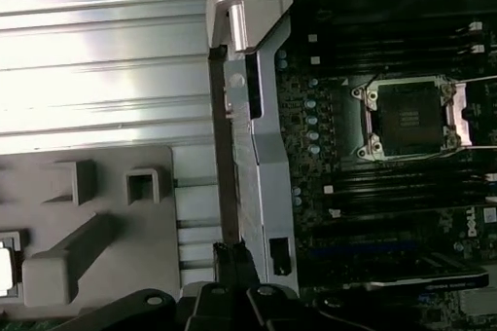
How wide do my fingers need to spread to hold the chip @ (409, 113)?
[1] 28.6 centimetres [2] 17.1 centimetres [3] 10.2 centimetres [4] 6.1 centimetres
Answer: [4]
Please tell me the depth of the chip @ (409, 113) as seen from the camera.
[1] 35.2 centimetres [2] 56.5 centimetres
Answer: [1]
